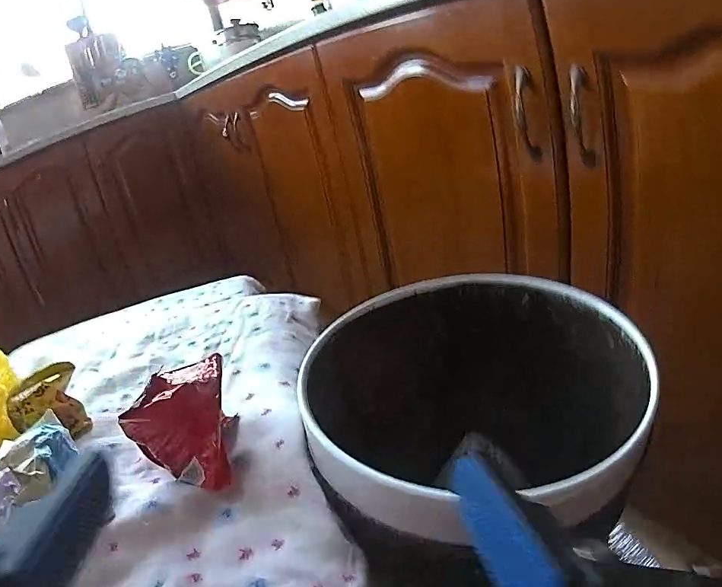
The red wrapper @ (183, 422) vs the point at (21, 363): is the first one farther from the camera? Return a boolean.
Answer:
false
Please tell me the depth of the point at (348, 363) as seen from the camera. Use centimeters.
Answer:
I'd say 30.0 centimeters.
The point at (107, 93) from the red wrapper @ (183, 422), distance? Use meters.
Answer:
Looks like 1.909 meters.
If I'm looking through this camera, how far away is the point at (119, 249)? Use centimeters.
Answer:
Around 147.8 centimeters.
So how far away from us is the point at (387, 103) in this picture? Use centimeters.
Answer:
The camera is 69.6 centimeters from the point at (387, 103).
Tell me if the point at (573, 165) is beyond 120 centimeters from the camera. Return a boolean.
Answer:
false
